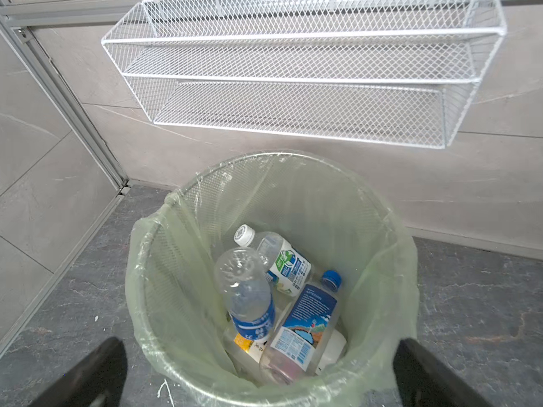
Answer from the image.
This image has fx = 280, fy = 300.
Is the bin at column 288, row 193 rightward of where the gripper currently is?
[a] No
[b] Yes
b

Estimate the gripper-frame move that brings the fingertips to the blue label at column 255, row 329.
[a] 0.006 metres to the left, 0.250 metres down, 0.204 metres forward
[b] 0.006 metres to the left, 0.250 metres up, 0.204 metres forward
a

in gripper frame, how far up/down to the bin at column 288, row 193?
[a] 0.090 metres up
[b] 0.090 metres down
b

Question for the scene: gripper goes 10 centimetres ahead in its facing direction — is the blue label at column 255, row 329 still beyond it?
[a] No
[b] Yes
b

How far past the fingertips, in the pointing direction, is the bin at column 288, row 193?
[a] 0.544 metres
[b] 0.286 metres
b

